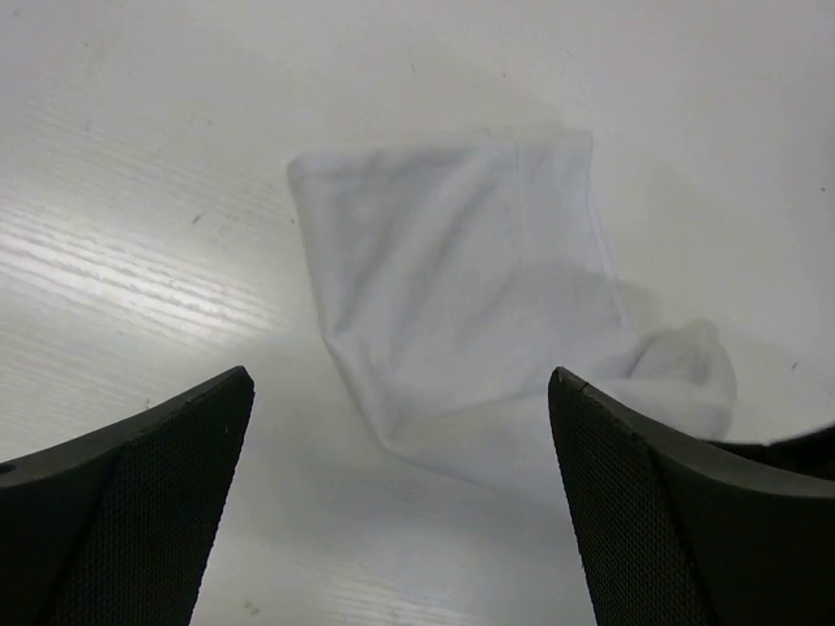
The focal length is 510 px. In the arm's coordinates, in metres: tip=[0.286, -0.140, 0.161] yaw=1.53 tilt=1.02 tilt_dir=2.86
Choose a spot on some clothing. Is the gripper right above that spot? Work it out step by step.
Clothing: at (457, 288)
Where the gripper would land: (311, 369)
Error right in the image ≈ 0.088 m
Error up in the image ≈ 0.051 m
Image right, in the arm's axes = (cos(yaw), sin(yaw)) = (cos(1.53), sin(1.53)) = (0.041, 0.999)
Image up, in the arm's axes = (-sin(yaw), cos(yaw)) = (-0.999, 0.041)
Move = error right × image right + error up × image up = 0.088 × (0.041, 0.999) + 0.051 × (-0.999, 0.041) = (-0.047, 0.090) m
Target = tip + move = (0.286, -0.140) + (-0.047, 0.090) = (0.239, -0.050) m
Length of the move = √((-0.047)² + 0.090²) = 0.102 m
Lined up (within 0.02 m)? 0.102 ≥ 0.02, so no
